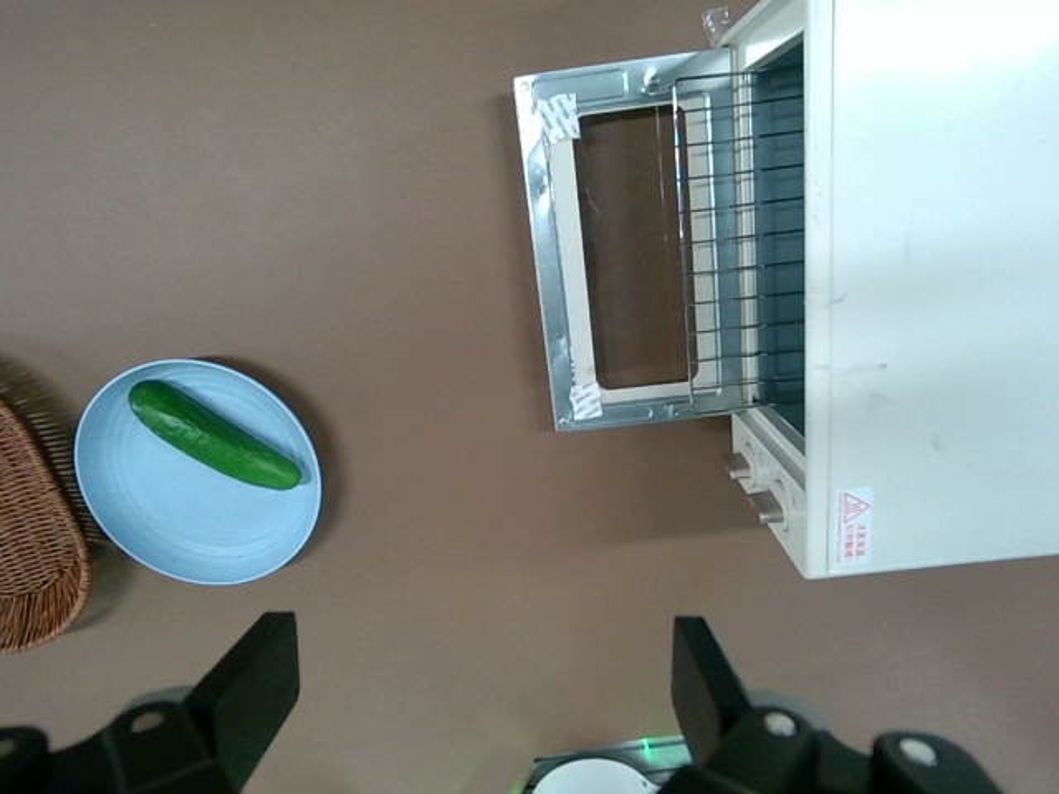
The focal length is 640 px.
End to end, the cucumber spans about 162 mm.
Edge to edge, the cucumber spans 43 mm.
